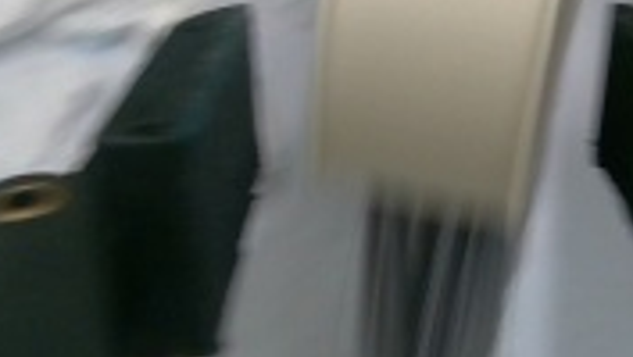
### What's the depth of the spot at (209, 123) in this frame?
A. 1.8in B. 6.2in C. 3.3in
C

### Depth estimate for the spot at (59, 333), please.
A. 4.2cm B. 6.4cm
B

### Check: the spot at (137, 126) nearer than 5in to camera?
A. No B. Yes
B

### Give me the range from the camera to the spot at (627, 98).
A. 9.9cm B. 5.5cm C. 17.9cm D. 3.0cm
A

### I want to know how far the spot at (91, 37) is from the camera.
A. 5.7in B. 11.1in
B

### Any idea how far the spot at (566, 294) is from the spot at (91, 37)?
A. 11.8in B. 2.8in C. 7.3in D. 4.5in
C

